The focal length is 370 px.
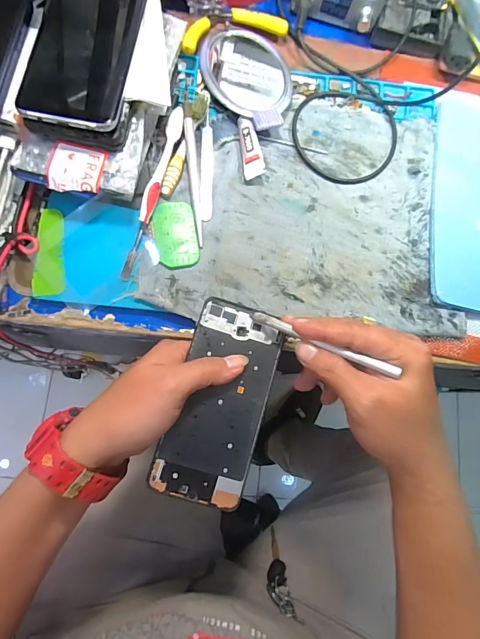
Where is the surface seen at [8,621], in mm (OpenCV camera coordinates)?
(-169, 221, 277)

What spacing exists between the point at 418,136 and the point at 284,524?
52.1cm

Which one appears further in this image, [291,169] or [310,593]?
[310,593]

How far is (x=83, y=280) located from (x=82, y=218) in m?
0.052

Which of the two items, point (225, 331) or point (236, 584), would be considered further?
point (236, 584)

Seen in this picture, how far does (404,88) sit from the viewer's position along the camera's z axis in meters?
0.366

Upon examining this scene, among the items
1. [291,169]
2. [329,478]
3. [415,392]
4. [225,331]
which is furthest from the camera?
[329,478]

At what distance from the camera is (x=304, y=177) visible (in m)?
0.345

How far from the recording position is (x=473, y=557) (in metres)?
0.265

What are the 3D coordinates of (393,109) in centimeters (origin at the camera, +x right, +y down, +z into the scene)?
(15.0, -20.6, 36.2)

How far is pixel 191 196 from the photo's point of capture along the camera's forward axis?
0.325 meters

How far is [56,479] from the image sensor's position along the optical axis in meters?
0.257

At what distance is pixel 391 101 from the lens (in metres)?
0.361

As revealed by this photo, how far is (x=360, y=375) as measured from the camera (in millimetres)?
255

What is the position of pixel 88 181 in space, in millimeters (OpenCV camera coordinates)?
(-116, -106, 288)

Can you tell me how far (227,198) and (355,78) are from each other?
0.182 meters

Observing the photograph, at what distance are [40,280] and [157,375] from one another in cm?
12.8

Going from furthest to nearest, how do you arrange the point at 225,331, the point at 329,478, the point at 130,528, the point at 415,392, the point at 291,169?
the point at 329,478 > the point at 130,528 > the point at 291,169 > the point at 225,331 > the point at 415,392

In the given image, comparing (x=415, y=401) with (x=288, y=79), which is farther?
(x=288, y=79)

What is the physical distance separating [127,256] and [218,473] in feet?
0.622

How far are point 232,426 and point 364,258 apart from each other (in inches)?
7.36

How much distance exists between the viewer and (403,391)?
9.57 inches

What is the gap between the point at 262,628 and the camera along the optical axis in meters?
0.328
